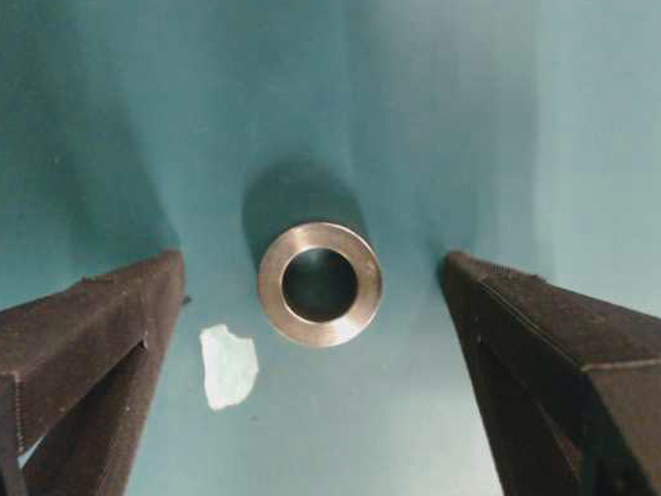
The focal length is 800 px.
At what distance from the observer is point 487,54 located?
14.7cm

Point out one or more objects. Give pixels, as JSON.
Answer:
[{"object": "dull grey metal ring washer", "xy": [318, 283]}]

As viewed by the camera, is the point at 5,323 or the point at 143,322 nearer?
the point at 5,323

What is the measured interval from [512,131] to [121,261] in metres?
0.079

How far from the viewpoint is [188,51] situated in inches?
5.73

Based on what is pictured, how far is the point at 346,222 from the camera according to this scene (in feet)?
0.509

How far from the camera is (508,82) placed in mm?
148

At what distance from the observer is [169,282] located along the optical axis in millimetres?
152

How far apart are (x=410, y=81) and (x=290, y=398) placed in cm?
6.7

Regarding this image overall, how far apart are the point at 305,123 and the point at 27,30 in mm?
53

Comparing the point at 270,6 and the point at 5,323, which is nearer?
the point at 5,323

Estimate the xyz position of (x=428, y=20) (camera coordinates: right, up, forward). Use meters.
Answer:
(0.018, 0.041, 0.145)

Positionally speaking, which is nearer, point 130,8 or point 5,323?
point 5,323

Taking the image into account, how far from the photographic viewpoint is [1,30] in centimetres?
14.4

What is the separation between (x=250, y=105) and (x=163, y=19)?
22 millimetres

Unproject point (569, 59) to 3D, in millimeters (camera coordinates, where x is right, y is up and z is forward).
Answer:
(44, 35, 147)

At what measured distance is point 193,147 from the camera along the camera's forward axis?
0.492 ft

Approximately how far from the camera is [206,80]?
0.482ft
